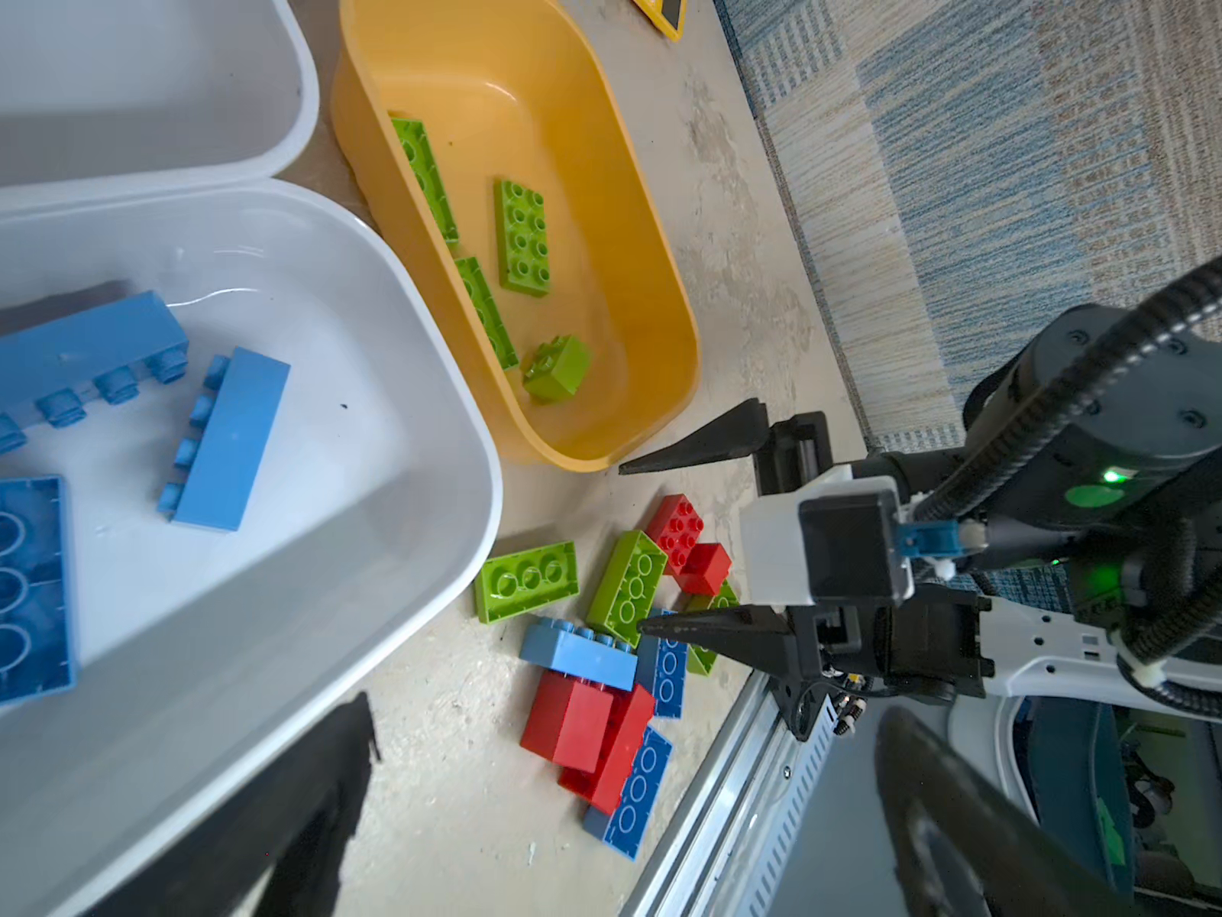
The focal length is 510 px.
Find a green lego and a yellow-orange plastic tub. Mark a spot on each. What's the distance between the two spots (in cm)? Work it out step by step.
Green lego: at (518, 202), depth ≈ 32.4 cm
Yellow-orange plastic tub: at (483, 68), depth ≈ 31.6 cm
Gap in the image plane ≈ 7.6 cm
Depth gap = 32.4 - 31.6 = 0.8 cm
Total distance = √(gap in the image plane² + depth gap²) = √(7.6² + 0.8²) = 7.6 cm
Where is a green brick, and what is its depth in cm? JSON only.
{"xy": [524, 581], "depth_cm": 29.2}
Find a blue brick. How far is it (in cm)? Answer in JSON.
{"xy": [218, 460], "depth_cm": 18.6}
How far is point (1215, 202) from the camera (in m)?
0.451
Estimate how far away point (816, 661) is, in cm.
22.9
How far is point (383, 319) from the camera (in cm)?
22.4
